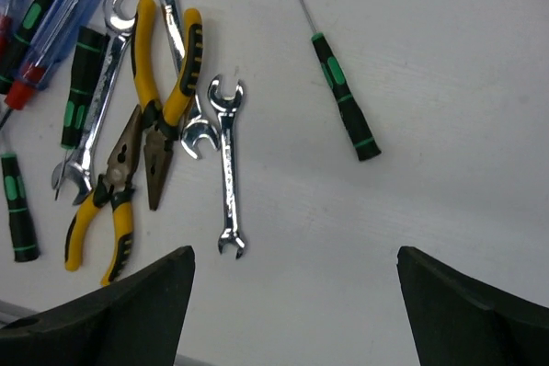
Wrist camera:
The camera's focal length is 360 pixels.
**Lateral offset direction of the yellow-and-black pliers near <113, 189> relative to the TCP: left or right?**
left

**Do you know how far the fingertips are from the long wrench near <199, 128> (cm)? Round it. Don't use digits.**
eighteen centimetres

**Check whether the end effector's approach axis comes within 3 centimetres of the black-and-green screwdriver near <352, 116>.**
no

